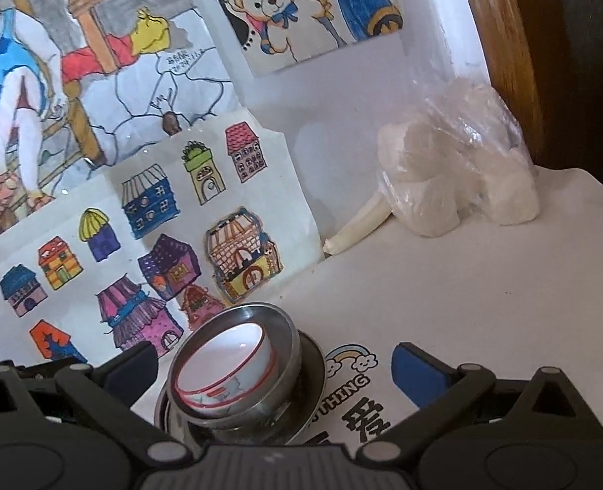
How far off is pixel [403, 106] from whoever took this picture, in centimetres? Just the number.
48.2
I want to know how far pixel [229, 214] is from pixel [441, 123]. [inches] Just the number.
10.1
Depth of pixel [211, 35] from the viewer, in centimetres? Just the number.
32.9
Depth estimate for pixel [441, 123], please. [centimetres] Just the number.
36.2
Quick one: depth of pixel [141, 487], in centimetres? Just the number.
4.2
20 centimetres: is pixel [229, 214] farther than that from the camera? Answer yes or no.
yes
